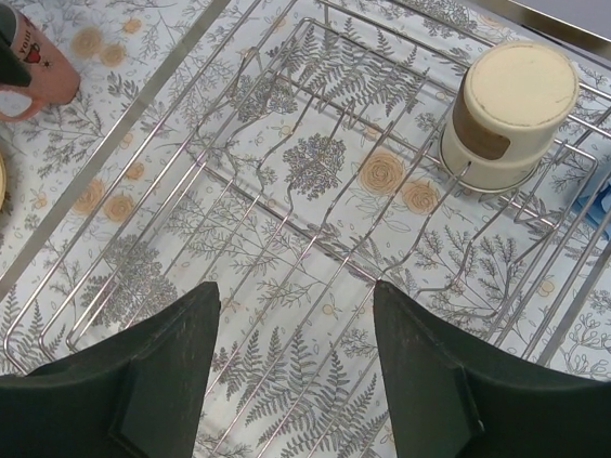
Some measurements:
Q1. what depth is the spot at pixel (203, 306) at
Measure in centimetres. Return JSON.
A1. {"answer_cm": 12.5}

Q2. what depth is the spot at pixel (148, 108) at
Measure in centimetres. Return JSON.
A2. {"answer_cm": 43.4}

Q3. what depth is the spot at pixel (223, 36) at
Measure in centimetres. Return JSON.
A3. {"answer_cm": 44.0}

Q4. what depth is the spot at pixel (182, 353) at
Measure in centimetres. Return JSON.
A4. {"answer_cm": 10.2}

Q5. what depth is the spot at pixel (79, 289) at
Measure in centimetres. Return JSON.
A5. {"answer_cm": 39.7}

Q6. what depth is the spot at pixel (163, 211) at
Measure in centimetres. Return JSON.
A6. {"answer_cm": 40.2}

